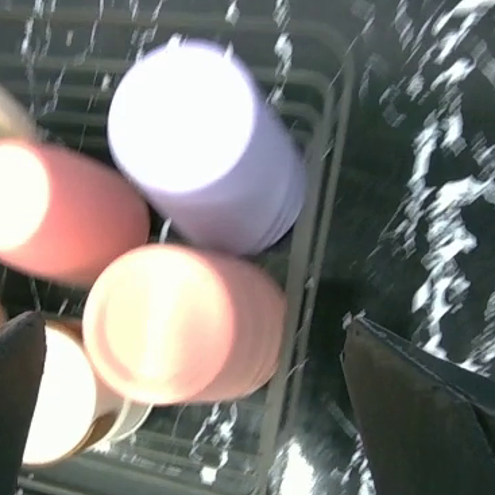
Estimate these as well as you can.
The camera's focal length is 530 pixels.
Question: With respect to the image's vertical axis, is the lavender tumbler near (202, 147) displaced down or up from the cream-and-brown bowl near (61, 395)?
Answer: Up

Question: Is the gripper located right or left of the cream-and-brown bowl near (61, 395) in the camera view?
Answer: Right

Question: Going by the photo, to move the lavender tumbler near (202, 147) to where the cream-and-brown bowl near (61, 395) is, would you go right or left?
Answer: Left

